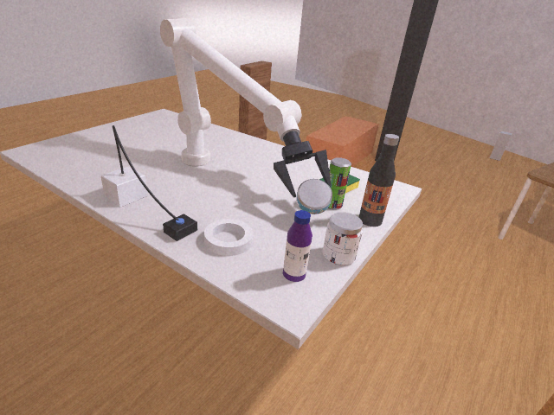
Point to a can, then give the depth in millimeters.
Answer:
[338,181], 954 millimeters

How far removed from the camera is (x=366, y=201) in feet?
3.036

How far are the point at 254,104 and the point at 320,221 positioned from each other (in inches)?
14.74

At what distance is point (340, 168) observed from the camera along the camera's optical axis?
0.935 meters

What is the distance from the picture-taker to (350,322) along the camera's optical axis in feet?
5.665

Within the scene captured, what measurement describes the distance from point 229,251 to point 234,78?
0.500m

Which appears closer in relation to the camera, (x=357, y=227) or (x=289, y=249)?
(x=289, y=249)

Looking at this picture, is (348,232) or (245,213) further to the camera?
(245,213)

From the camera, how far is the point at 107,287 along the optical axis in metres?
1.751

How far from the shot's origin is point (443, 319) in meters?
1.802

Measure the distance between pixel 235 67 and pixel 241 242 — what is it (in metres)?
0.511

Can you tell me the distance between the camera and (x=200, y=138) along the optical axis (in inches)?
45.11

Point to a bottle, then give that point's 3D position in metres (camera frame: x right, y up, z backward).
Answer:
[298, 247], at (0.040, -0.077, -0.698)

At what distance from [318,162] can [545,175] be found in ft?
6.301

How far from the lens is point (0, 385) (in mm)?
1275

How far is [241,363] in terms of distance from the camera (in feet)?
4.837

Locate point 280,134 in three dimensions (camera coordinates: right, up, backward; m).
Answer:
(0.010, 0.195, -0.967)

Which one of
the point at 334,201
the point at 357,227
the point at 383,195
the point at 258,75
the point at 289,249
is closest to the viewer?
the point at 289,249

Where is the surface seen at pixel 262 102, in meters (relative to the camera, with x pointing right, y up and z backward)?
(-0.040, 0.288, -0.986)
